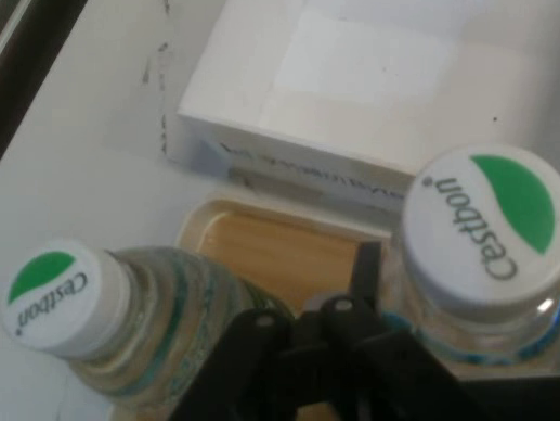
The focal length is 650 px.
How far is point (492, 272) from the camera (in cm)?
12.6
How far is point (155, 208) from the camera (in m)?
0.407
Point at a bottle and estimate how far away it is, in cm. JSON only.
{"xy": [135, 318], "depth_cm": 20.0}
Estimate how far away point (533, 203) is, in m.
0.133
